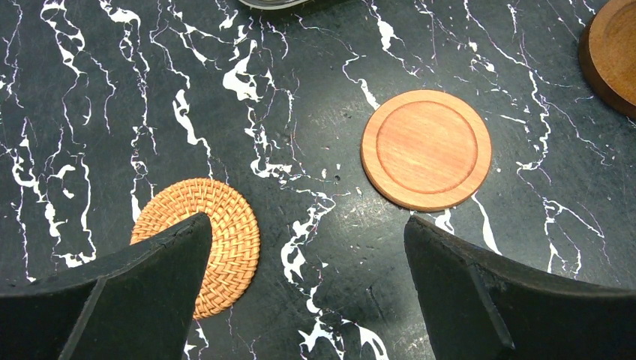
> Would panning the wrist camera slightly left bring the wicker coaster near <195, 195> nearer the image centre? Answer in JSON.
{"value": "yes"}
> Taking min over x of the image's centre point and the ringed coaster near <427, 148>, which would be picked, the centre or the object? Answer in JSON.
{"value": "the centre"}
